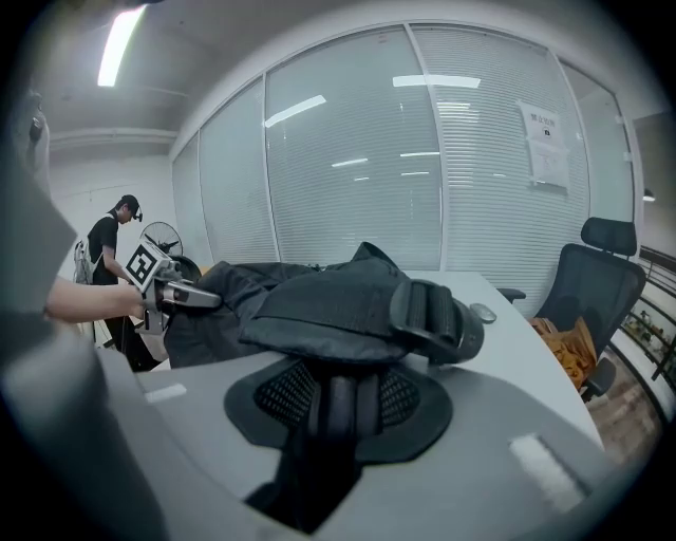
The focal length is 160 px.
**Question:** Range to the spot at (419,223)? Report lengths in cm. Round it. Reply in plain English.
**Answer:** Its depth is about 76 centimetres.

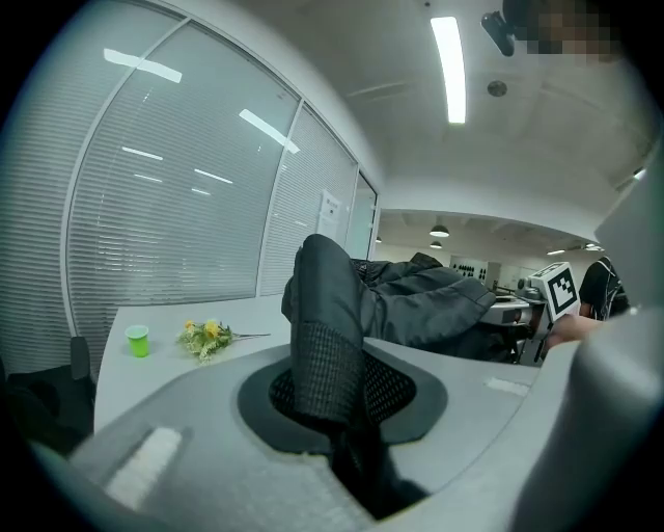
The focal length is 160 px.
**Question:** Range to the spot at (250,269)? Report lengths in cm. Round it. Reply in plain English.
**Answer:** Its depth is about 95 centimetres.

